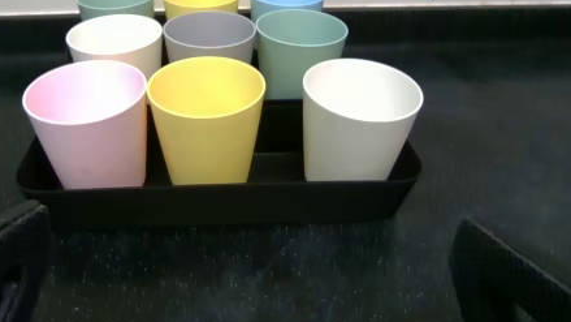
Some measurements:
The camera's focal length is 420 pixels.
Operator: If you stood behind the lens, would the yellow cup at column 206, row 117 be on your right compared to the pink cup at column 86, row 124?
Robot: Yes
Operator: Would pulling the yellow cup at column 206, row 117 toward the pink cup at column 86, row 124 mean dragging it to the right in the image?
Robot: No
